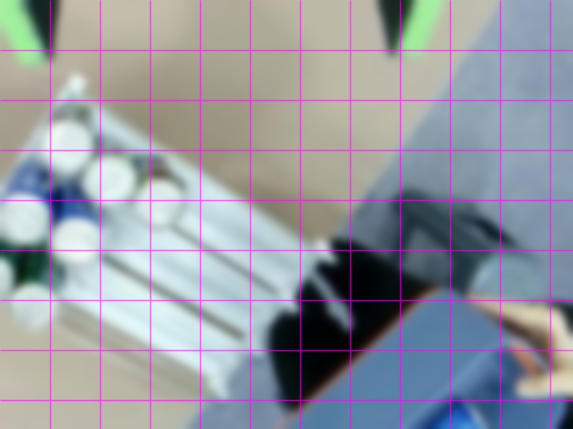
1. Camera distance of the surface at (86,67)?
0.628 m
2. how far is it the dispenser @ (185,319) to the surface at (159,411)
0.144 m
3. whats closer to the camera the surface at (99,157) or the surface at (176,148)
The surface at (99,157)
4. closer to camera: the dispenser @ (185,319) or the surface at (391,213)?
The dispenser @ (185,319)
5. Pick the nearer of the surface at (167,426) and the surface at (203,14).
The surface at (203,14)
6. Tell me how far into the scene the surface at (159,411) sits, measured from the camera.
0.779 m
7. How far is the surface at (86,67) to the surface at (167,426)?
0.484 m
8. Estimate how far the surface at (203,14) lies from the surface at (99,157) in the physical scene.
0.217 m
